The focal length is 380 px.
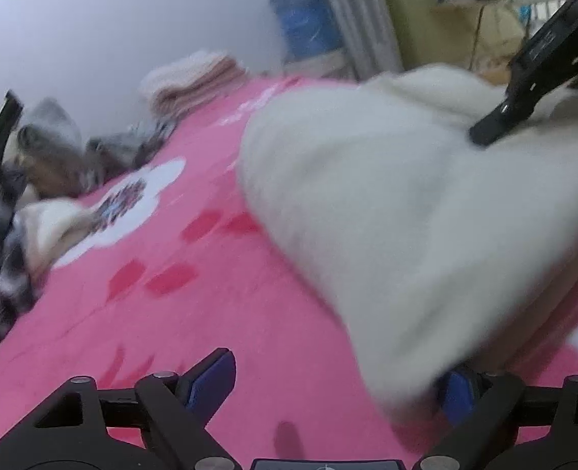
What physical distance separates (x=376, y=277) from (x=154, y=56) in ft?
6.08

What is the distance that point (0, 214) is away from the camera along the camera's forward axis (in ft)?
1.32

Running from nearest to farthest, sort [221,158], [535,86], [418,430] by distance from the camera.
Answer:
[418,430]
[535,86]
[221,158]

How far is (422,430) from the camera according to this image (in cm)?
14.8

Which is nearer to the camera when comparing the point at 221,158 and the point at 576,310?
the point at 576,310

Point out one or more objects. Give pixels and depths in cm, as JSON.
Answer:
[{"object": "cream garment", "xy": [402, 217], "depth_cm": 17.3}, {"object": "pink floral blanket", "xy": [224, 319], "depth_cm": 26.0}]

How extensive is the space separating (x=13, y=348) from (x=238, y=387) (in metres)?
0.31

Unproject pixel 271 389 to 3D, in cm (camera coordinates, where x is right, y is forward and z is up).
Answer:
(-1.1, 19.9, -8.5)

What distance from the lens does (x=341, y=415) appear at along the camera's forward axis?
171 mm

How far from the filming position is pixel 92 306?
0.34m

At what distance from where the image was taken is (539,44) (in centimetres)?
16.9

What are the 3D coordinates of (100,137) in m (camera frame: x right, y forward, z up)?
(-0.359, 0.648, 0.190)

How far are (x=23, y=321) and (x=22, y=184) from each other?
1.047 ft

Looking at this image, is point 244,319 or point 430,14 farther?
point 430,14

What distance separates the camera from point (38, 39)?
1319 mm

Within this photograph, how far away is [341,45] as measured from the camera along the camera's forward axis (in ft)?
5.80

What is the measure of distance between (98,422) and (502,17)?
2.73 meters

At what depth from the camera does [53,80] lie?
143.7 centimetres
